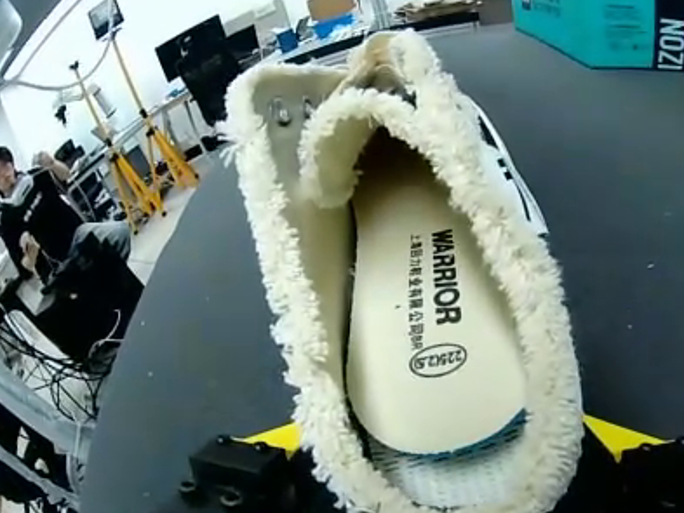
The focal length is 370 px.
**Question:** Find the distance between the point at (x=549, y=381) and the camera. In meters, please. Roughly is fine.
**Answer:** ~0.06 meters

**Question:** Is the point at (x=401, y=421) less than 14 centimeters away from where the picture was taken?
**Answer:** Yes

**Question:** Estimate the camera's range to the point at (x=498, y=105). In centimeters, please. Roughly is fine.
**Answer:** ~28 centimeters

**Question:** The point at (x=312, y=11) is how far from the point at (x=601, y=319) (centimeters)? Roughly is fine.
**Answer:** ~198 centimeters

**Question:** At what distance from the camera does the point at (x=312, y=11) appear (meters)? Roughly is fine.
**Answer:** ~1.59 meters

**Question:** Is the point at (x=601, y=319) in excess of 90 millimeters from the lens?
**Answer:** Yes

